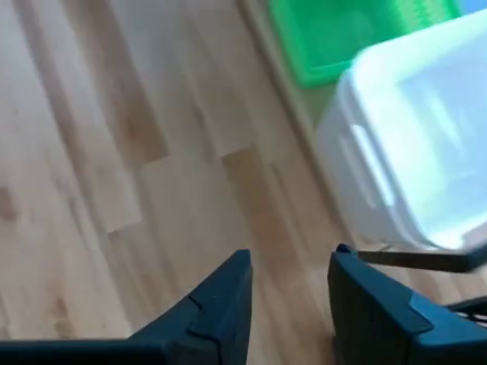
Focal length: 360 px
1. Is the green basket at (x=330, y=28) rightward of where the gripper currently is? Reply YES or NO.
YES
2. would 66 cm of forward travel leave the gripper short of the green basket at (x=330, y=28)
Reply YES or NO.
NO
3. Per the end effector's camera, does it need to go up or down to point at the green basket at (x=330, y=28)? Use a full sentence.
As shown by the wrist cam, the gripper reaches the green basket at (x=330, y=28) in aim by moving up.
